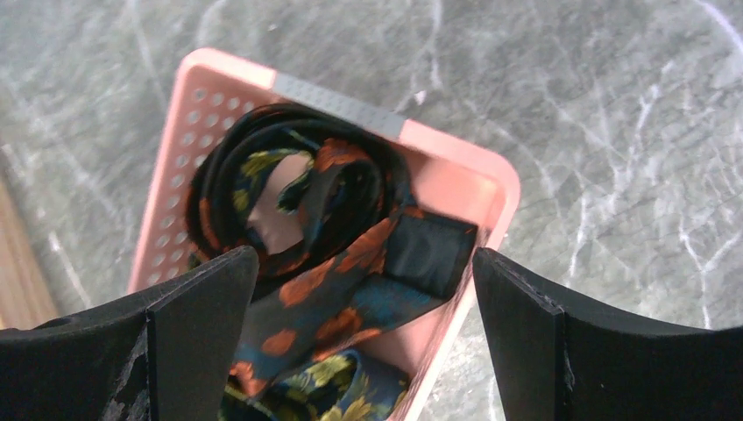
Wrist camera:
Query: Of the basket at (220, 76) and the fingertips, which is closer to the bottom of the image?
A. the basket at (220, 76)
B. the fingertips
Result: B
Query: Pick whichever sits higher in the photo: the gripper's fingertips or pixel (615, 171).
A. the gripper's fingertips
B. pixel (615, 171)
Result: B
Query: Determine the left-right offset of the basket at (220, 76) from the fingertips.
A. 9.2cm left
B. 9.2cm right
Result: A
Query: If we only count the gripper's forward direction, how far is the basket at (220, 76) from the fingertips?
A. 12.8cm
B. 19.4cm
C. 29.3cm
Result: A
